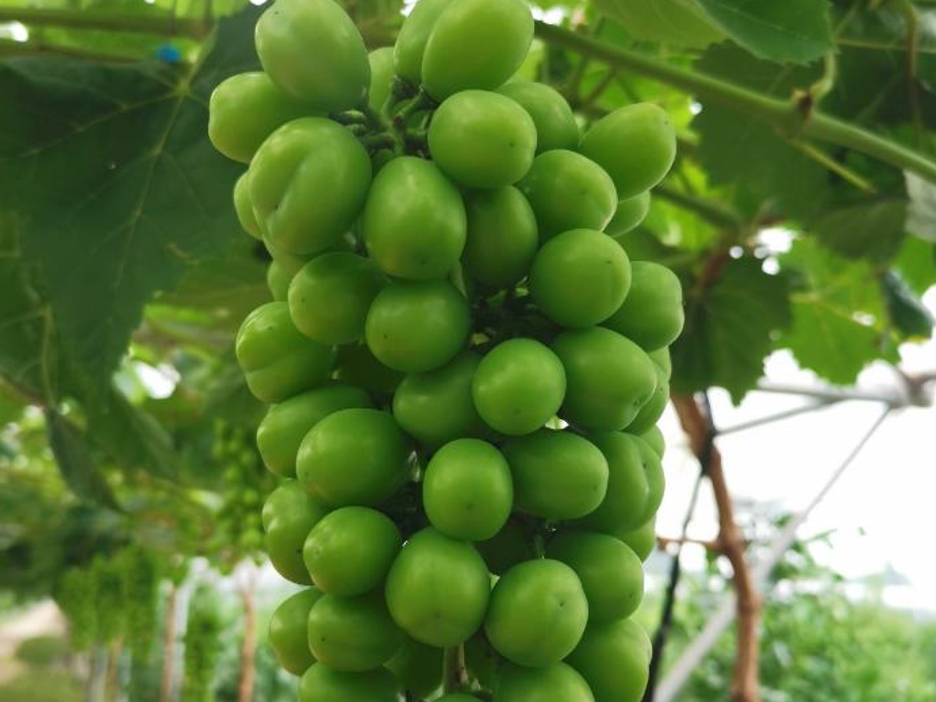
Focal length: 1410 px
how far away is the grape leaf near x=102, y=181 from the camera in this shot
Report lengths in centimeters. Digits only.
41
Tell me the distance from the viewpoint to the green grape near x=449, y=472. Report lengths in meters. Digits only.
0.28
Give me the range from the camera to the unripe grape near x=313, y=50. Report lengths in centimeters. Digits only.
28
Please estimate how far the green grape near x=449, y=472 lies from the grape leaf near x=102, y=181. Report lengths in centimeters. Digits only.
18
